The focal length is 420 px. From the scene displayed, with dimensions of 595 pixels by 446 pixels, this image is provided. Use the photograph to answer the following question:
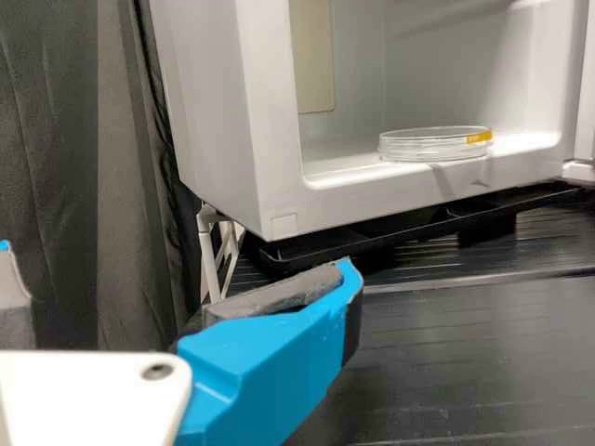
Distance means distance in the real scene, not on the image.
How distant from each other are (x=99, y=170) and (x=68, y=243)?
166 millimetres

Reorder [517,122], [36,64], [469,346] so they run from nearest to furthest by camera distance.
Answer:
1. [469,346]
2. [517,122]
3. [36,64]

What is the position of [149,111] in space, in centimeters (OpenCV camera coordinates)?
(-34.7, -25.9, 100.4)

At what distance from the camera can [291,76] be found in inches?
10.23

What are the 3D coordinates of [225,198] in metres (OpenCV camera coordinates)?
(-0.058, -0.018, 0.350)

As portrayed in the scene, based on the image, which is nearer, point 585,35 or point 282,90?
point 282,90

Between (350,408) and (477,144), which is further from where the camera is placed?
(477,144)

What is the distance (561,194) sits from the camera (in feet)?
1.294

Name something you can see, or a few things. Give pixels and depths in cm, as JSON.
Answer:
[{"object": "petri dish", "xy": [436, 141], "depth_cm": 32.8}]

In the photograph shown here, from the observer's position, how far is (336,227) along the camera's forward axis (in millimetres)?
333

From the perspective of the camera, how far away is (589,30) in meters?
0.352

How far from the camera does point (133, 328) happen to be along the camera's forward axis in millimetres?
1045

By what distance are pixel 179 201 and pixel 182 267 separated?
0.654 ft

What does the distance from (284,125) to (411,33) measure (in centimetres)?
38.2

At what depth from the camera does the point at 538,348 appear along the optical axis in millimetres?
207

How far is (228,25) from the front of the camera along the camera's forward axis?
0.251 metres

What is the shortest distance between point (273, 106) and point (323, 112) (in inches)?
13.99

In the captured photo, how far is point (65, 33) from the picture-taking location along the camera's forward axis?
0.782 m
